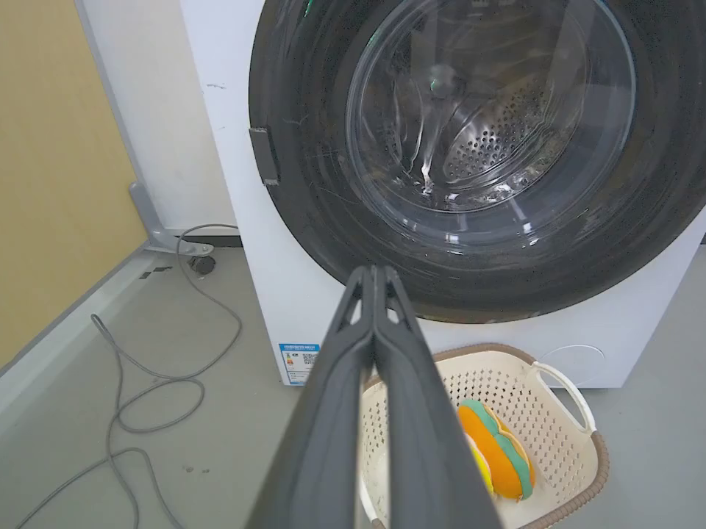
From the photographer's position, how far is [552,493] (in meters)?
0.47

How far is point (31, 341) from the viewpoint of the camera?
79.3 cm

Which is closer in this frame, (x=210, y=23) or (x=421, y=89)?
(x=210, y=23)

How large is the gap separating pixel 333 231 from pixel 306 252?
0.238ft

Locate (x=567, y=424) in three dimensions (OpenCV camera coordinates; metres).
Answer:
(0.287, 0.216, 0.461)

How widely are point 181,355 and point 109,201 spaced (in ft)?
1.52

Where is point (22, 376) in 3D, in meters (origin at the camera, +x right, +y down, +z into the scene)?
(-0.697, 0.237, 0.789)

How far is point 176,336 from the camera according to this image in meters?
0.88

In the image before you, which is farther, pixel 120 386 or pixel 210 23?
pixel 120 386

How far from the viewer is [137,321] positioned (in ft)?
3.10

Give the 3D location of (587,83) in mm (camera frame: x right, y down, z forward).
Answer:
(253, -197, 360)

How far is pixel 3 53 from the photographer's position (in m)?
0.67

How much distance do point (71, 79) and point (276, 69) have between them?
766 mm

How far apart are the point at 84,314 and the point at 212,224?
0.40m

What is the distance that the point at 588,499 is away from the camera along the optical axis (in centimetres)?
35.9

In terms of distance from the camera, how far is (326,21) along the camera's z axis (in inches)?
12.88

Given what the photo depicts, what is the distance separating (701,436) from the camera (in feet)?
1.77

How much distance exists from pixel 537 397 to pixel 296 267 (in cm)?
40.4

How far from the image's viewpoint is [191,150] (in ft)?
3.33

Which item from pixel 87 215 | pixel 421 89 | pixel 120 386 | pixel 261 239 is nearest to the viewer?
pixel 421 89

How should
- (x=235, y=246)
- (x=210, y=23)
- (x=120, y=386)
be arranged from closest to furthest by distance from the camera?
(x=210, y=23) < (x=120, y=386) < (x=235, y=246)

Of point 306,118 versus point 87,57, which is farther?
point 87,57

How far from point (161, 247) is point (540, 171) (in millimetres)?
1072
